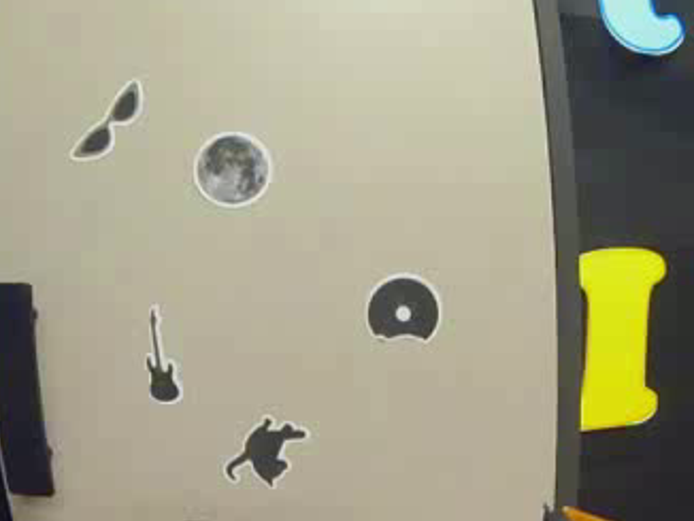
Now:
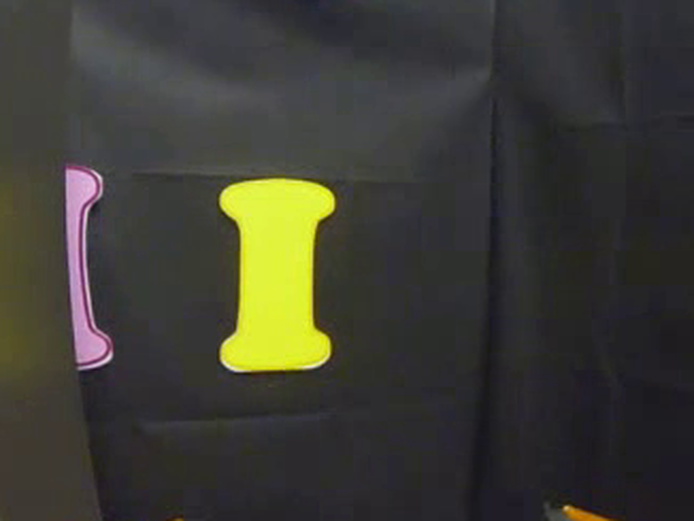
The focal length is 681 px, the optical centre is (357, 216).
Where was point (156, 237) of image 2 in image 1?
hidden
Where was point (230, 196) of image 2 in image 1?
[583, 267]
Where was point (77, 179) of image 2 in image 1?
hidden
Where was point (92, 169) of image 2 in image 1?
hidden
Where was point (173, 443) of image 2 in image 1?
hidden
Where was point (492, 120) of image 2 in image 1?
out of view
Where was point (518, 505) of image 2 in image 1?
out of view
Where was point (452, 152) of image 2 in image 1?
out of view
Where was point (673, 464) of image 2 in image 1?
out of view
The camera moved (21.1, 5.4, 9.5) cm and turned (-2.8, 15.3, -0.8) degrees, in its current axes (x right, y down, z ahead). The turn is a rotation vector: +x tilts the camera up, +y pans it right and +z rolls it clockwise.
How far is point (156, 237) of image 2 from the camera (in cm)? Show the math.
Same point in image 1: hidden, so can't triangulate
Depth ~ 83.3 cm
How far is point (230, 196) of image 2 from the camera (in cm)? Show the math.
Same point in image 1: (583, 267)
Lens distortion: too large to triangulate
Depth ~ 86.2 cm
